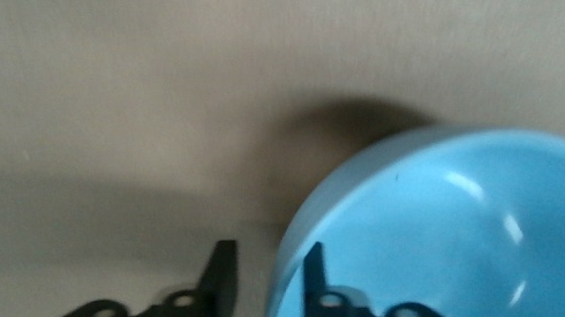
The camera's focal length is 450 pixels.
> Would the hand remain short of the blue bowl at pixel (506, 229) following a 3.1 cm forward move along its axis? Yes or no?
no
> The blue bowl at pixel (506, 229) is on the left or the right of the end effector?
right
